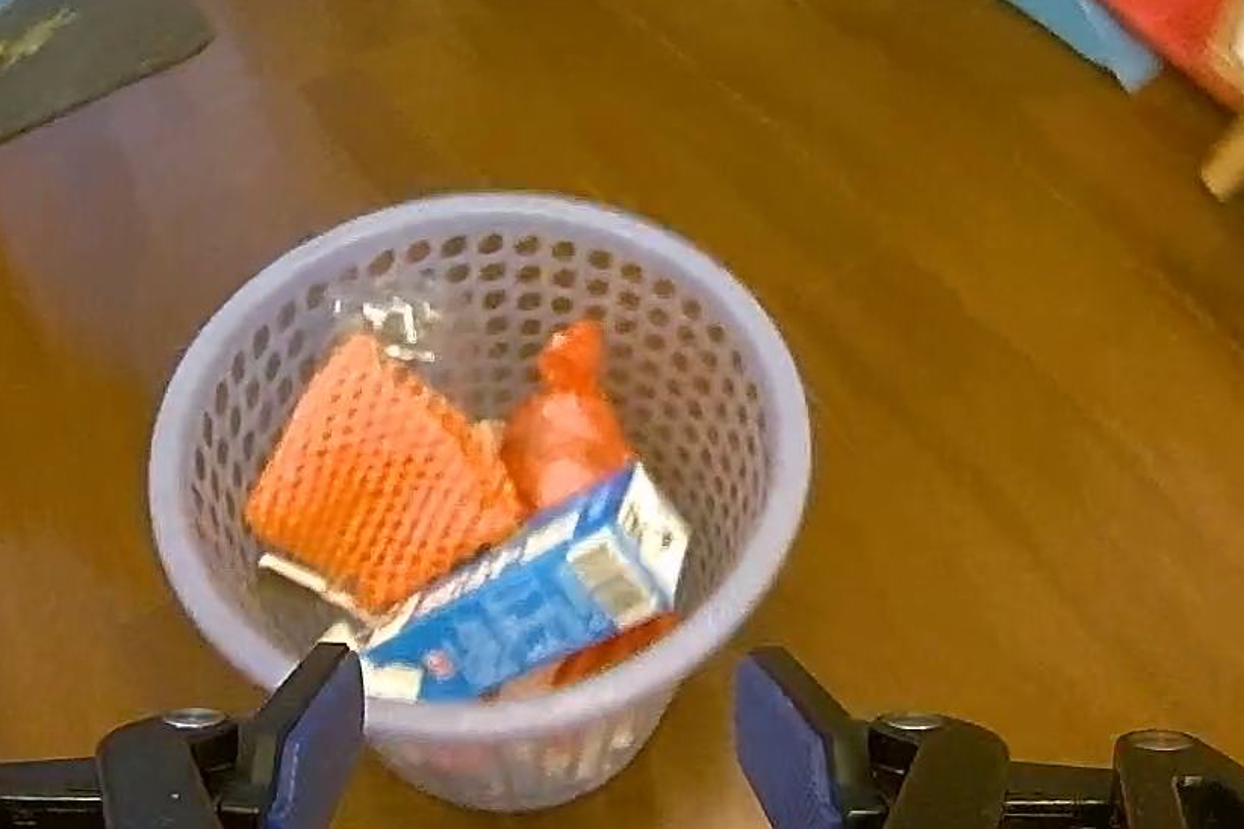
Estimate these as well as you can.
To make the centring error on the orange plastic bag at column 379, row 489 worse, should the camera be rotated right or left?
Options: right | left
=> right
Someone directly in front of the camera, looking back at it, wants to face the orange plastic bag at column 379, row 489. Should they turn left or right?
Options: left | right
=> right
